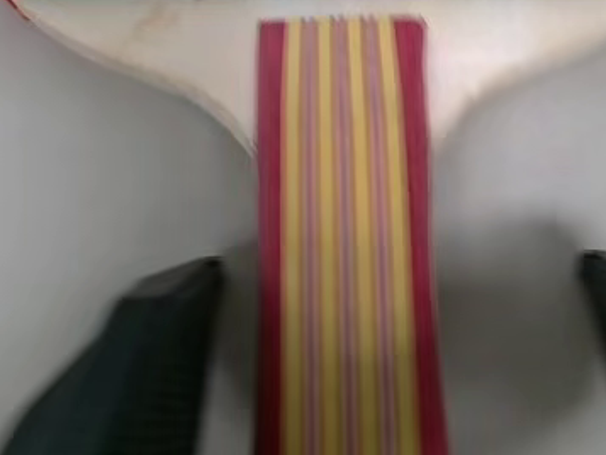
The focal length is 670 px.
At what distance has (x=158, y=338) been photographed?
0.075m

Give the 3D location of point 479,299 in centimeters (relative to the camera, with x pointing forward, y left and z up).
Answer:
(10.6, -2.8, -1.1)

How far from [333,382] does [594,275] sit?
0.135 ft

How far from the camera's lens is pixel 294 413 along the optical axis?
0.086m

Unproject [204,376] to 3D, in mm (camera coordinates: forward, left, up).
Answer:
(94, 14, -21)

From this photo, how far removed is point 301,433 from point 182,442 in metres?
0.015

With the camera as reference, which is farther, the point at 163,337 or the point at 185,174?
the point at 185,174

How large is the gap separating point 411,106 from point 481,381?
4.3 centimetres

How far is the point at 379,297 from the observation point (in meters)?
0.089

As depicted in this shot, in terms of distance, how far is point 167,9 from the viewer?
0.360 feet

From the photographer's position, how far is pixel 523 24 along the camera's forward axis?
4.18 inches

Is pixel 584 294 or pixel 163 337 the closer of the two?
pixel 163 337

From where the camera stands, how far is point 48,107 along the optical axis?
11.9 cm

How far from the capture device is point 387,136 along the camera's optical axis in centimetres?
9.4

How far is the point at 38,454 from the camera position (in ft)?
0.208

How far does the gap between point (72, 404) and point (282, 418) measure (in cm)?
2.9

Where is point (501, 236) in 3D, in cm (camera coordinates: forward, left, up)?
(10.9, -3.3, -0.2)

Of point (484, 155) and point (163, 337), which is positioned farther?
point (484, 155)

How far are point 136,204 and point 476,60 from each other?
61 millimetres

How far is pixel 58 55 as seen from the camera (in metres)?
0.121
